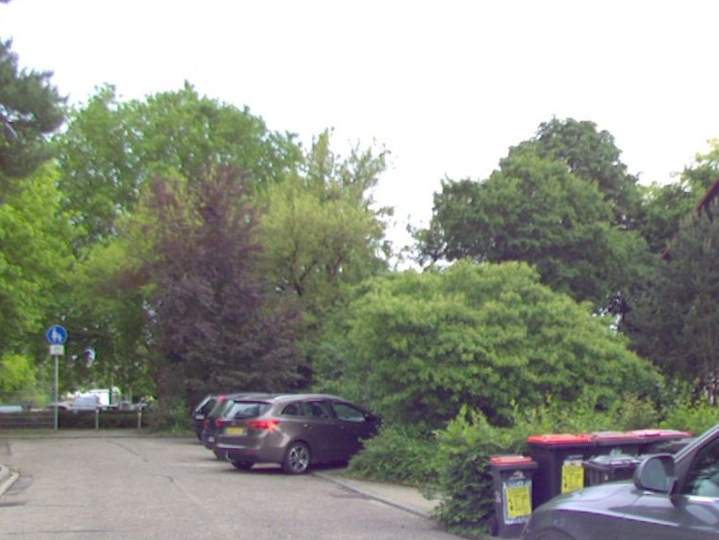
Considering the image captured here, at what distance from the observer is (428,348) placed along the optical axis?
17198 millimetres

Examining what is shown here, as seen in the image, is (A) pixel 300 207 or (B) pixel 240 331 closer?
(B) pixel 240 331

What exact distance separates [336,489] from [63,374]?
43.2 m

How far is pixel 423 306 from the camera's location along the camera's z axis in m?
17.7

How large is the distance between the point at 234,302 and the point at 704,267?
16327 mm

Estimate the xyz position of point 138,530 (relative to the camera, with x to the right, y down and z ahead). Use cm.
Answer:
(-246, 282, 1044)

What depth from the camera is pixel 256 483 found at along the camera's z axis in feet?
53.7

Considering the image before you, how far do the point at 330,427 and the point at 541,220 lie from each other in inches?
743

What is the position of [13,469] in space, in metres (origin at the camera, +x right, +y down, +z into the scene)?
(-7.15, 4.03, 19.76)

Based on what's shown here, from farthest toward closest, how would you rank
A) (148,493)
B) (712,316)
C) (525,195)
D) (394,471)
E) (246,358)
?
(525,195) > (246,358) > (712,316) > (394,471) > (148,493)

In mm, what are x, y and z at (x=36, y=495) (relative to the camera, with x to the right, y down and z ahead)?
(-4988, 3406, 14680)

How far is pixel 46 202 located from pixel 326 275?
13724 millimetres

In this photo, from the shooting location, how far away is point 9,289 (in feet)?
91.4

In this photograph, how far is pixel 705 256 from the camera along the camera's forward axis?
20598 millimetres

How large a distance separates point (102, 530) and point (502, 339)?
8663mm

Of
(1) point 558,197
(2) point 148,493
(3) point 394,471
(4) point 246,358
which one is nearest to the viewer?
(2) point 148,493

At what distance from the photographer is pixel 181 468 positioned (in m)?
19.4

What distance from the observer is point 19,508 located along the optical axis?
43.3 ft

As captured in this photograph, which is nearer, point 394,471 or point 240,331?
point 394,471

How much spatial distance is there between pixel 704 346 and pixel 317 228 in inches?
707

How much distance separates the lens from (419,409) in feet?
59.1

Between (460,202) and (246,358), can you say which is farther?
(460,202)

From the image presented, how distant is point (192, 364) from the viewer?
3136 centimetres
